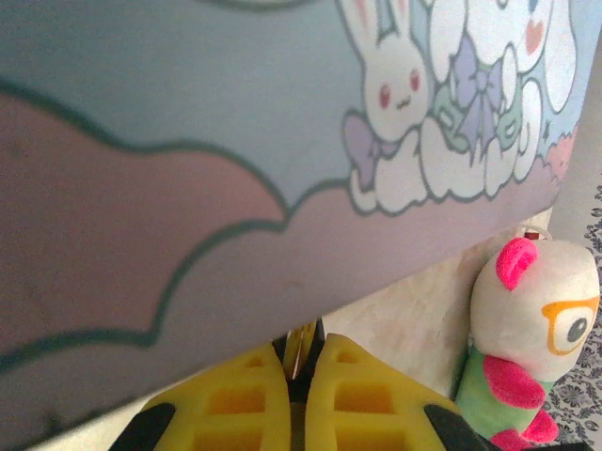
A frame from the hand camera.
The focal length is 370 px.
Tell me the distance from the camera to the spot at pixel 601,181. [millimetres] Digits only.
534
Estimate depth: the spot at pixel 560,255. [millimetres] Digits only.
273
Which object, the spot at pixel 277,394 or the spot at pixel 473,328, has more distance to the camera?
spot at pixel 473,328
